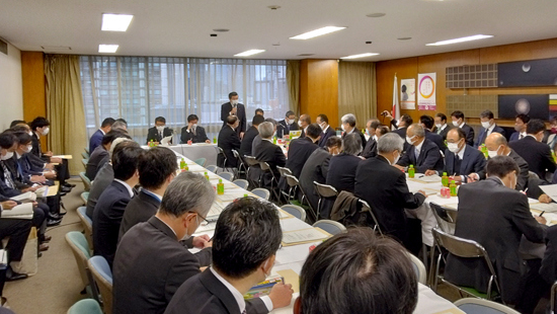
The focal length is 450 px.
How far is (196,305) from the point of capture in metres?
1.44

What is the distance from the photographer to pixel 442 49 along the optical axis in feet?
34.4

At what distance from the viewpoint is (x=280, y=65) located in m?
12.8

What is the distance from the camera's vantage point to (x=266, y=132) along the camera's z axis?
6.91 m

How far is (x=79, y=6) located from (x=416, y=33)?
5389 millimetres

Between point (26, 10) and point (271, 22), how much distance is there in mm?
3093

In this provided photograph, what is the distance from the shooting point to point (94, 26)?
659cm

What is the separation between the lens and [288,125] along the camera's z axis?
11.3 meters

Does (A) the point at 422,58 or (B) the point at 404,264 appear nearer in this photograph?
(B) the point at 404,264

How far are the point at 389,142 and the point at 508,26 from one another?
449 centimetres

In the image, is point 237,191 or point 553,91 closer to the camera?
point 237,191

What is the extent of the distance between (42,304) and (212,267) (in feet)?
10.7

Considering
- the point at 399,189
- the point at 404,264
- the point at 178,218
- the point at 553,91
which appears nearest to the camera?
the point at 404,264

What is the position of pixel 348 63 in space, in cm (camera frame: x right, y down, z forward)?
(213, -284, 1355)

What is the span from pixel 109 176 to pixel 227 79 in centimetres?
852

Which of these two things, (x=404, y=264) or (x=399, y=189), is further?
(x=399, y=189)

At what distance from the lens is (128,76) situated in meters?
11.3

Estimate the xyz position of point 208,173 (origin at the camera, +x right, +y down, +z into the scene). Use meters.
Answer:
(-0.91, 0.21, 5.81)

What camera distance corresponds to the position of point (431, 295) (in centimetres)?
211

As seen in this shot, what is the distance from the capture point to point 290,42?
8676 millimetres

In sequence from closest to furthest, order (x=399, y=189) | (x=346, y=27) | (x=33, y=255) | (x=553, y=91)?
(x=399, y=189) < (x=33, y=255) < (x=346, y=27) < (x=553, y=91)

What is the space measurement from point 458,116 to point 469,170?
417 centimetres

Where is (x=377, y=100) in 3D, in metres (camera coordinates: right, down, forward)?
(3.12, -1.78, 14.14)
